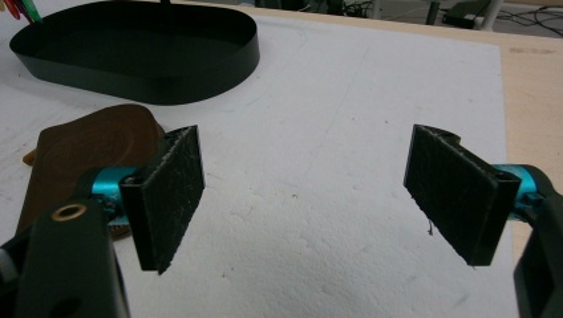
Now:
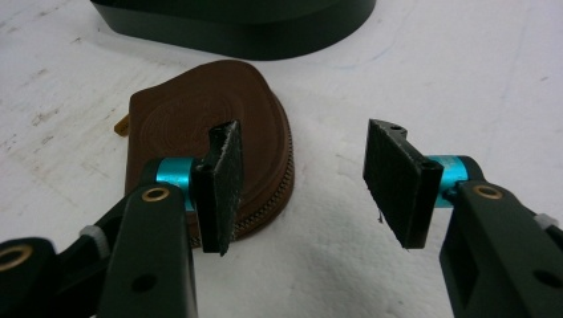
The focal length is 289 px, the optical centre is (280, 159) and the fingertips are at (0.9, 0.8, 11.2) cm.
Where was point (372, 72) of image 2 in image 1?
[245, 114]
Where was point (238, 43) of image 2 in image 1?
[146, 90]
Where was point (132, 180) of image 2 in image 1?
[30, 207]
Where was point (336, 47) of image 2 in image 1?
[223, 95]
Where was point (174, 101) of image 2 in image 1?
[78, 134]
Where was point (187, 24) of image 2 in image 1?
[100, 75]
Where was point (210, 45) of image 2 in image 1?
[122, 92]
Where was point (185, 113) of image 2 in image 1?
[85, 143]
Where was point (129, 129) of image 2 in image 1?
[35, 158]
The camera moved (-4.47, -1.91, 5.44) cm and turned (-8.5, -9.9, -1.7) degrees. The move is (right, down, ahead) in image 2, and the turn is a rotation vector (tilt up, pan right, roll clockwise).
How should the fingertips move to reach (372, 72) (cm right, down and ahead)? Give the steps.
In image 1: (245, 114)
Lens distortion: small
With the camera's turn undone = (245, 114) rotated by (8.5, 9.9, 1.7) degrees = (297, 69)
Disparity in x = 297 − 372 = -75 px
Pixels from centre = 297 − 280 = 17 px
Depth = (focal length × move right − pixels from centre × move ahead) ÷ disparity = (289 × (-4.47) − 17 × 5.44) ÷ (-75) = (-1291.83 − 92.48) ÷ (-75) = -1384.31 ÷ (-75) = 18.5 cm
Right of the camera = (x − centre x) × depth ÷ focal length = (372 − 280) × 18.5 ÷ 289 = 5.9 cm
Down from the camera = (y − centre y) × depth ÷ focal length = (72 − 159) × 18.5 ÷ 289 = -5.6 cm
Offset = (right, down, depth) − fingertips = (5.9, -5.6, 18.5) − (0.9, 0.8, 11.2) = (5.0, -6.4, 7.3) cm
Would the fingertips close on that exact spot? no
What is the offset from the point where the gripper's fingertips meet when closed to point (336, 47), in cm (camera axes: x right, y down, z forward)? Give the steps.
In image 1: (223, 95)
Lens distortion: small
With the camera's turn undone = (223, 95) rotated by (8.5, 9.9, 1.7) degrees = (275, 49)
Disparity in x = 275 − 336 = -61 px
Pixels from centre = 275 − 280 = -5 px
Depth = (focal length × move right − pixels from centre × move ahead) ÷ disparity = (289 × (-4.47) − (-5) × 5.44) ÷ (-61) = (-1291.83 − (-27.2)) ÷ (-61) = -1264.63 ÷ (-61) = 20.7 cm
Right of the camera = (x − centre x) × depth ÷ focal length = (336 − 280) × 20.7 ÷ 289 = 4.0 cm
Down from the camera = (y − centre y) × depth ÷ focal length = (47 − 159) × 20.7 ÷ 289 = -8.0 cm
Offset = (right, down, depth) − fingertips = (4.0, -8.0, 20.7) − (0.9, 0.8, 11.2) = (3.1, -8.8, 9.5) cm
Would the fingertips close on that exact spot? no
